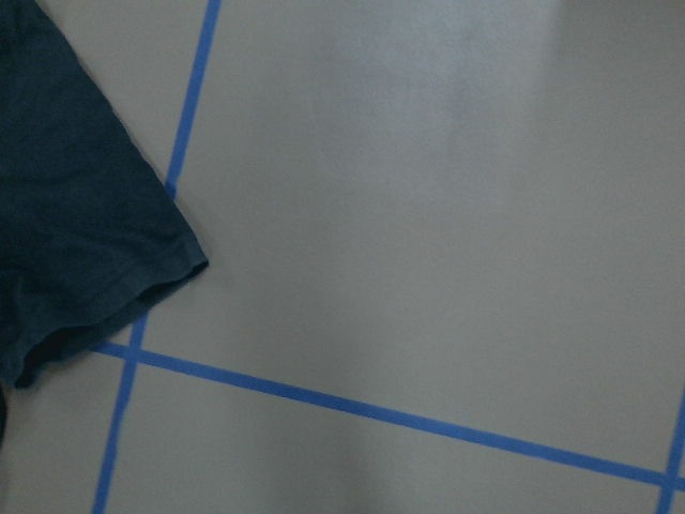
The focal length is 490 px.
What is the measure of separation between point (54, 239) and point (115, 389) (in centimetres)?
12.1

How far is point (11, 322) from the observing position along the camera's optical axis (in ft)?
1.19

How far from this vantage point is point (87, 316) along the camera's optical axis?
1.191ft

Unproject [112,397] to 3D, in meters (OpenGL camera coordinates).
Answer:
(-0.172, -0.106, -0.369)

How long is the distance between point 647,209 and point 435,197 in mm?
152

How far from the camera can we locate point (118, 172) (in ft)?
1.21

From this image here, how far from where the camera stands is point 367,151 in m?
0.36

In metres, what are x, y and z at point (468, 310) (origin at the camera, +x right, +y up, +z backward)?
(0.090, -0.040, -0.360)

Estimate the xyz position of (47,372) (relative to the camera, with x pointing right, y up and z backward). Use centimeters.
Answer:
(-22.3, -8.8, -37.2)

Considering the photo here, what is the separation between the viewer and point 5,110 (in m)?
0.37

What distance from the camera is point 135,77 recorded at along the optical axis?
1.217ft

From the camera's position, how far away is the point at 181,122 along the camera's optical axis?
369mm

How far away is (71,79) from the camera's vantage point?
0.37 m

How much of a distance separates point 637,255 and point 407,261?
165mm

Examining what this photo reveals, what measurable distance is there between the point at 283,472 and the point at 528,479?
7.01 inches

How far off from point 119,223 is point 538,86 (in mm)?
325

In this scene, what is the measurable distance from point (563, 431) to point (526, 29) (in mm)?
293

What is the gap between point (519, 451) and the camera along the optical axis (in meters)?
0.36
